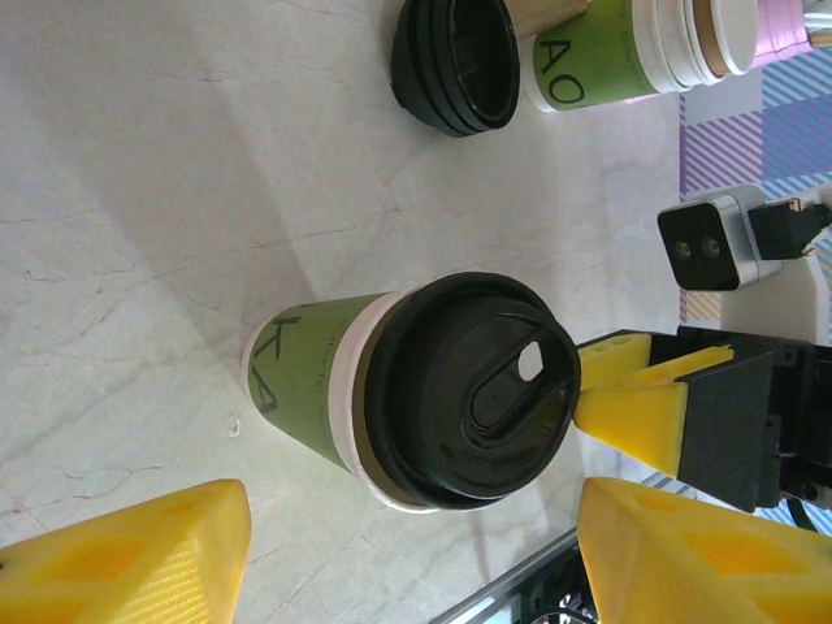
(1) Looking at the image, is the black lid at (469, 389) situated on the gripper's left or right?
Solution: right
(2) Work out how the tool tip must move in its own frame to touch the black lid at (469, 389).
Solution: right by 0.020 m, down by 0.027 m and forward by 0.077 m
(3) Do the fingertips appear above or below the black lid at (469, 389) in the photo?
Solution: below
